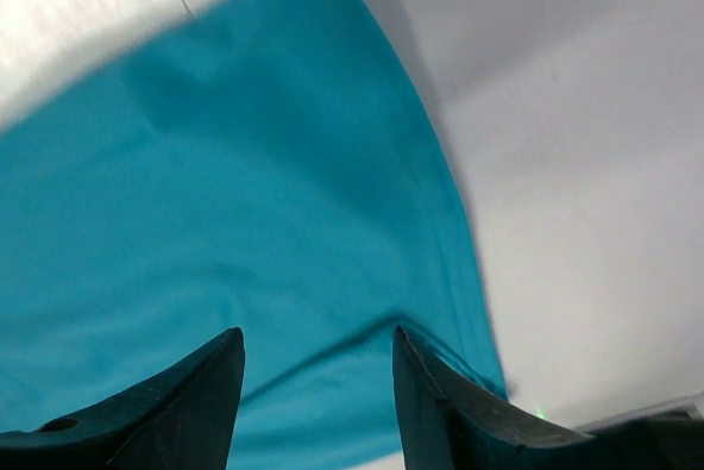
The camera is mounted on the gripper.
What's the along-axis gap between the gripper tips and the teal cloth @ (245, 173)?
Roughly 77 millimeters.
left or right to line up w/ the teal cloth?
Left, as far as I can tell.
